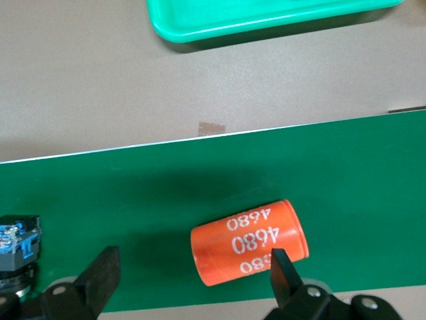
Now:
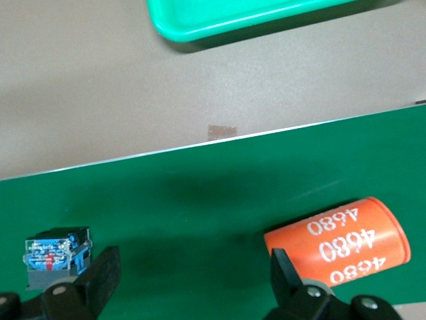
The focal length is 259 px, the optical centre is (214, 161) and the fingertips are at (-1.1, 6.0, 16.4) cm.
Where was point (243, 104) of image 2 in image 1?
[233, 104]
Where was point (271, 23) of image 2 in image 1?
[262, 30]
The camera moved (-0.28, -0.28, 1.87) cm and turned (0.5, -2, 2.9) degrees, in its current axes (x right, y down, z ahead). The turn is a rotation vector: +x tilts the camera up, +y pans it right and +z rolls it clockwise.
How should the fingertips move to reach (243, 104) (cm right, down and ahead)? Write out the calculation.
Same point in image 1: (233, 104)
Lens distortion: small
With the camera's turn undone = (233, 104) rotated by (-0.5, 2, -2.9) degrees = (239, 105)
Shift in x = 239 - 243 = -4 px, too small to triangulate
Depth by eye ~ 25.7 cm
Right of the camera = (x - centre x) * depth / focal length = (243 - 214) * 25.7 / 259 = 2.9 cm
Down from the camera = (y - centre y) * depth / focal length = (104 - 161) * 25.7 / 259 = -5.7 cm
From the fingertips = (right, down, depth) - fingertips = (2.9, -5.7, 25.7) - (-1.1, 6.0, 16.4) = (4.0, -11.7, 9.3) cm
Would closing now pinch that exact spot? no
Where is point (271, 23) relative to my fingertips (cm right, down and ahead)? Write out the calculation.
Same point in image 1: (262, 30)
Lens distortion: small
With the camera's turn undone = (262, 30) rotated by (-0.5, 2, -2.9) degrees = (265, 29)
Shift in x = 265 - 271 = -6 px, too small to triangulate
Depth by eye ~ 24.6 cm
Right of the camera ~ 5.4 cm
Down from the camera ~ -13.3 cm
From the fingertips = (right, down, depth) - fingertips = (5.4, -13.3, 24.6) - (-1.1, 6.0, 16.4) = (6.5, -19.3, 8.2) cm
Would closing now pinch that exact spot? no
